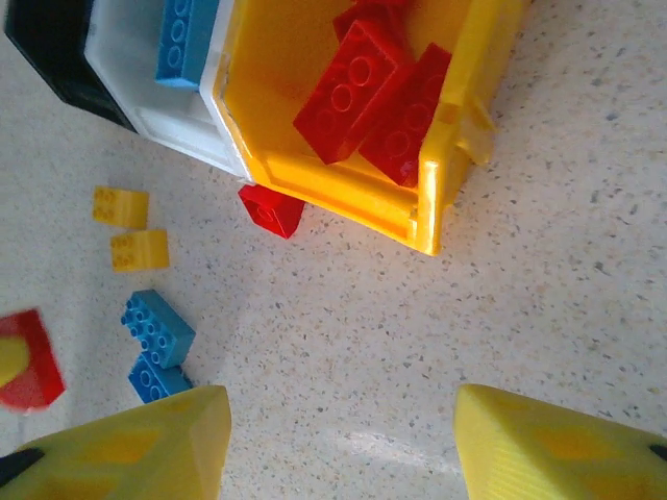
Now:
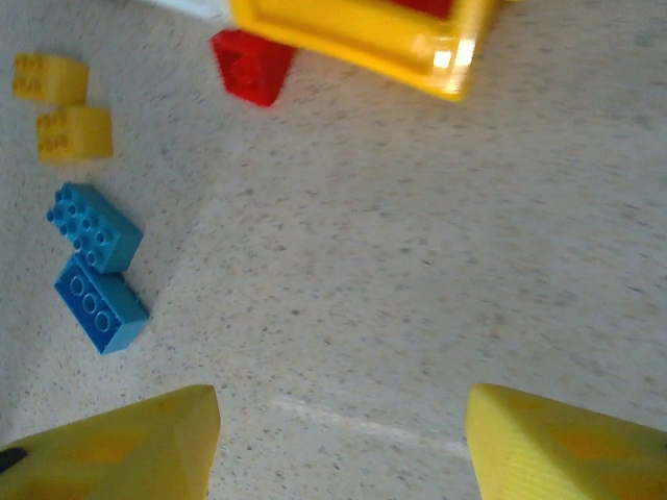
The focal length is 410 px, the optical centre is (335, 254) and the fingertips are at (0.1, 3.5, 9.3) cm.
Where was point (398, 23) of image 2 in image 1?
[379, 200]
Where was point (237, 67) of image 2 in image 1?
[260, 209]
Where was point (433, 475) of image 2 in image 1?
out of view
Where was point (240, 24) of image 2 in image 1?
[259, 184]
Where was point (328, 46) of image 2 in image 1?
[328, 205]
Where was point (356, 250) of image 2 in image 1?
[367, 361]
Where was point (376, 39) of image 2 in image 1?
[365, 206]
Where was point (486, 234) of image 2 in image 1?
[473, 356]
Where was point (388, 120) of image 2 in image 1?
[386, 253]
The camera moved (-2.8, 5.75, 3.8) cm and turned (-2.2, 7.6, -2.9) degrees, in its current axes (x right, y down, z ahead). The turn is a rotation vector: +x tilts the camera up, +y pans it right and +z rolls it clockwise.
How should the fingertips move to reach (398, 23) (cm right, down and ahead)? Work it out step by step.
Same point in image 1: (379, 200)
Lens distortion: small
With the camera's turn undone = (379, 200) rotated by (2.2, -7.6, 2.9) degrees = (328, 185)
Shift in y = 185 - 23 = 162 px
Pixels from centre = 185 - 254 = -69 px
Depth = (focal length × move down - pixels from centre × move ahead) / shift = (410 × 5.75 - (-69) × 3.8) / 162 = (2357.5 - (-262.2)) / 162 = 2619.7 / 162 = 16.2 cm
Right of the camera = (x - centre x) × depth / focal length = (398 - 335) × 16.2 / 410 = 2.5 cm
Down from the camera = (y - centre y) × depth / focal length = (23 - 254) × 16.2 / 410 = -9.1 cm
From the fingertips = (right, down, depth) - fingertips = (2.5, -9.1, 16.2) - (0.1, 3.5, 9.3) = (2.4, -12.6, 6.9) cm
Between the fingers? no
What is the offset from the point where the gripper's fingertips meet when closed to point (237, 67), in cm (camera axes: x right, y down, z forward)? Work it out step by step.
Same point in image 1: (260, 209)
Lens distortion: small
With the camera's turn undone = (260, 209) rotated by (2.2, -7.6, 2.9) degrees = (204, 186)
Shift in y = 186 - 67 = 119 px
Pixels from centre = 186 - 254 = -68 px
Depth = (focal length × move down - pixels from centre × move ahead) / shift = (410 × 5.75 - (-68) × 3.8) / 119 = (2357.5 - (-258.4)) / 119 = 2615.9 / 119 = 22.0 cm
Right of the camera = (x - centre x) × depth / focal length = (237 - 335) × 22.0 / 410 = -5.3 cm
Down from the camera = (y - centre y) × depth / focal length = (67 - 254) × 22.0 / 410 = -10.0 cm
From the fingertips = (right, down, depth) - fingertips = (-5.3, -10.0, 22.0) - (0.1, 3.5, 9.3) = (-5.4, -13.5, 12.7) cm
Between the fingers? no
